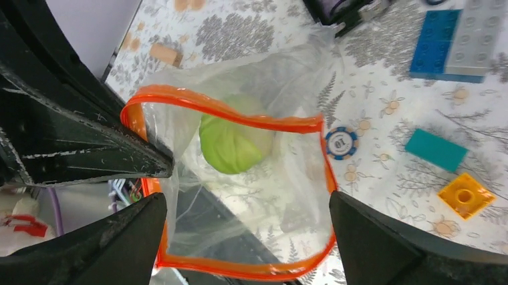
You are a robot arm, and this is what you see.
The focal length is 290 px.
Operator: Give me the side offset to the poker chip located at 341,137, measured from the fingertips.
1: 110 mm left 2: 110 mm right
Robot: 2
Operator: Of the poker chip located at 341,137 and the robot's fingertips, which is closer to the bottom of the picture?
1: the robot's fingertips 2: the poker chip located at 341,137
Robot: 1
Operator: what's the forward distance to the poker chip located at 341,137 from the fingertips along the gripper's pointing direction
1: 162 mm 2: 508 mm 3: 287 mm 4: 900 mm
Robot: 1
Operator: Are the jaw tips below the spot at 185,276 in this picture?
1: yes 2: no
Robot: 2
